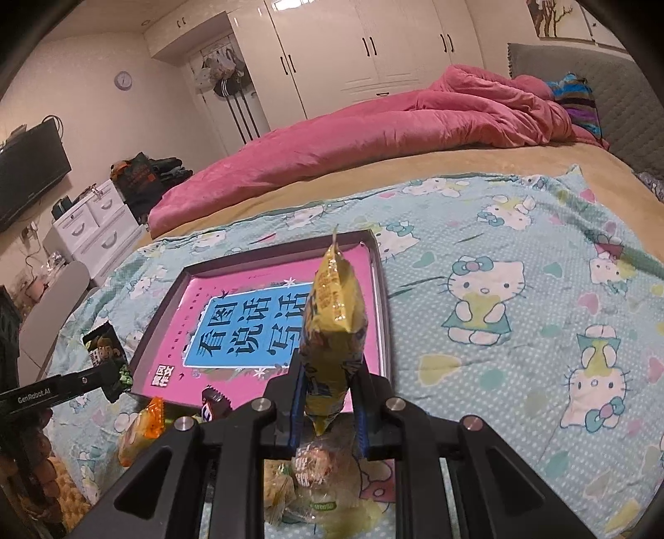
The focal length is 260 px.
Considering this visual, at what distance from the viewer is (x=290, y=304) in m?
0.287

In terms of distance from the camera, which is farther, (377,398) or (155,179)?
(155,179)

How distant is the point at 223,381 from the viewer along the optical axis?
22.3cm

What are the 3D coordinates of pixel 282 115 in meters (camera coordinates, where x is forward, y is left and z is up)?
(2.243, 0.492, 1.594)

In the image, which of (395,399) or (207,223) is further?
(207,223)

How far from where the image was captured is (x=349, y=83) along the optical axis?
6.629 ft

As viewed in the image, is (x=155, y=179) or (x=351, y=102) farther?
(x=351, y=102)

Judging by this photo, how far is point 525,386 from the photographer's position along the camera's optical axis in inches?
5.53

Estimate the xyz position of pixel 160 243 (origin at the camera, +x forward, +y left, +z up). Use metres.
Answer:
(0.579, 0.464, 0.081)

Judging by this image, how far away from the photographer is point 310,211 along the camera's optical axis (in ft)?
1.492

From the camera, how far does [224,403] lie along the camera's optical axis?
0.514ft

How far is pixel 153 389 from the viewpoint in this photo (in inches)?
8.94

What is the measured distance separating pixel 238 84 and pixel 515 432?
356.6cm

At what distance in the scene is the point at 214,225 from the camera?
0.545m

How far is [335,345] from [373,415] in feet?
0.086

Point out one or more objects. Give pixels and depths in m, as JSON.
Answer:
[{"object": "orange-ended pack", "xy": [143, 428], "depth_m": 0.141}, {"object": "pink quilt", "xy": [374, 137], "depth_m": 0.592}, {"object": "yellow snack packet", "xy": [332, 307], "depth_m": 0.075}]

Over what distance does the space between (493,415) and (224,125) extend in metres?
3.676

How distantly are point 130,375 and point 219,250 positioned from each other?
30.5 cm
